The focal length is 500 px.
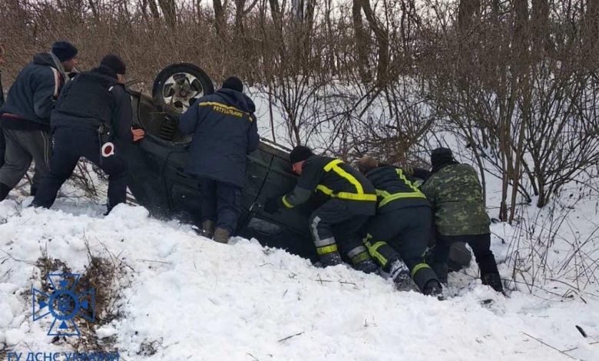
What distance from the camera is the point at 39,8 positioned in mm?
12680

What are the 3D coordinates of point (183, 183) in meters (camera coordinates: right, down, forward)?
(-1.12, 0.03, 4.86)

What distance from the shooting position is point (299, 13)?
8367 millimetres

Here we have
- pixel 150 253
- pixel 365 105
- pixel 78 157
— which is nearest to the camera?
pixel 150 253

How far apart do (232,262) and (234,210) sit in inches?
30.8

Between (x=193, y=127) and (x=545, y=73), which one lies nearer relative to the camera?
(x=193, y=127)

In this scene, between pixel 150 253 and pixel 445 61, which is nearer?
pixel 150 253

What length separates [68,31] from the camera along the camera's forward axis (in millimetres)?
11172

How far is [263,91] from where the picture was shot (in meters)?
8.60

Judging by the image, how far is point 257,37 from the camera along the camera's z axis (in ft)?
27.6

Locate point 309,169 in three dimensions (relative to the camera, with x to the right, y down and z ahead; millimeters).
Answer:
(89, -103, 4645)

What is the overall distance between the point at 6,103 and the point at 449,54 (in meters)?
5.14

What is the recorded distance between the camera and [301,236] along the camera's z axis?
495 centimetres

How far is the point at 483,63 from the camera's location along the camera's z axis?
6121 millimetres

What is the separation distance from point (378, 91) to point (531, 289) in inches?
176

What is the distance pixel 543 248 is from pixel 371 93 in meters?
3.90

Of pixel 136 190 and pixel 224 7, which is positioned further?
pixel 224 7

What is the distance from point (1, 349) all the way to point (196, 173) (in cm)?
218

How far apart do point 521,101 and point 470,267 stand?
7.42 feet

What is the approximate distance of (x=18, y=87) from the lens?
4.73m

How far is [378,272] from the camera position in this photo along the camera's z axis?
478 centimetres

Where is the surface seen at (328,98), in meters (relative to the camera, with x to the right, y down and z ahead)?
(0.50, -1.41, 8.69)

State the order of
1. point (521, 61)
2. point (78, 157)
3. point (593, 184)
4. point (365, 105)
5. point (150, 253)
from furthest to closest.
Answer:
point (365, 105) → point (593, 184) → point (521, 61) → point (78, 157) → point (150, 253)
